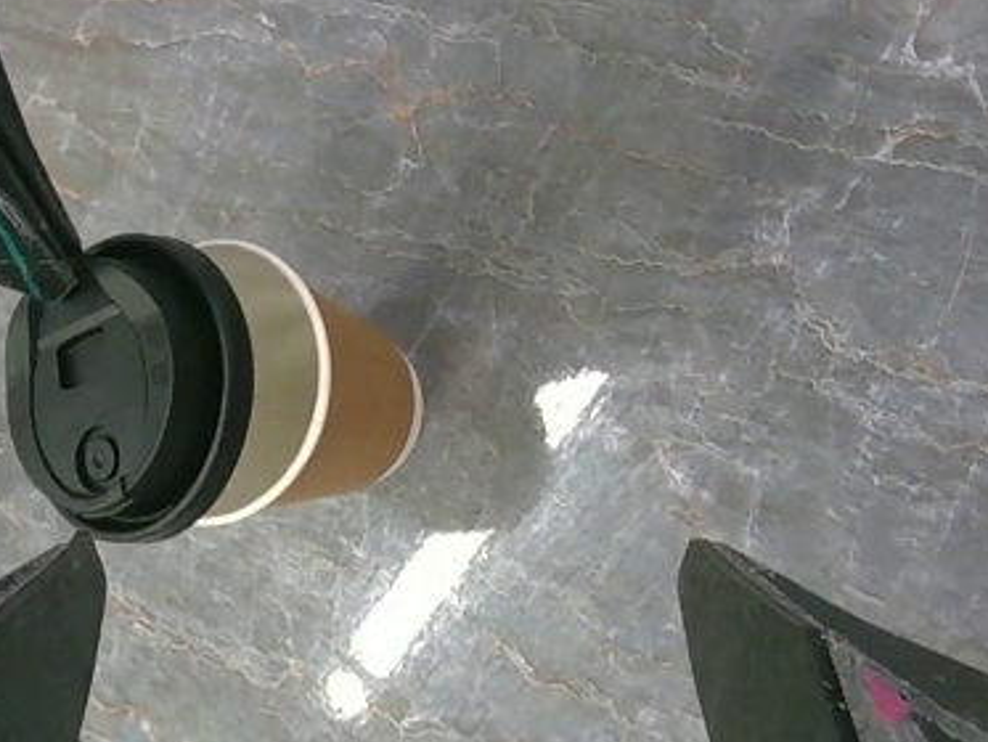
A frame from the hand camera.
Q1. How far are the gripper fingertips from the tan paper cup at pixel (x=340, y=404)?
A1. 16.7 cm

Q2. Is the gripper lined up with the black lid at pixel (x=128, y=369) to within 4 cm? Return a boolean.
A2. false

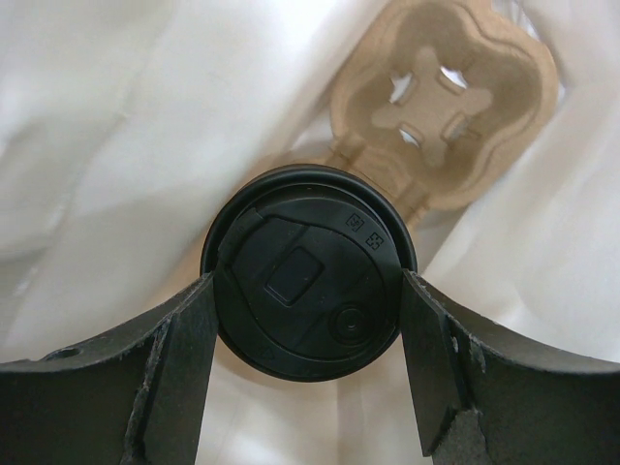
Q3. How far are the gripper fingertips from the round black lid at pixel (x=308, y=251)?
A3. 1.6 cm

